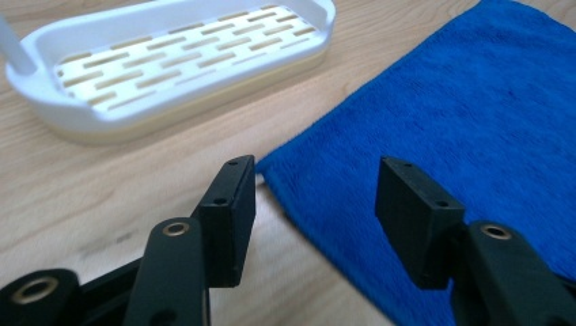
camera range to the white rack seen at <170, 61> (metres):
0.155
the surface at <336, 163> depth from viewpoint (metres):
0.140
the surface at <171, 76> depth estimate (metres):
0.149
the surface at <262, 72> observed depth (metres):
0.160
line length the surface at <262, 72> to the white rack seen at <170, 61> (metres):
0.049
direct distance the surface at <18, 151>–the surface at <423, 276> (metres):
0.166
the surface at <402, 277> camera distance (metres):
0.113
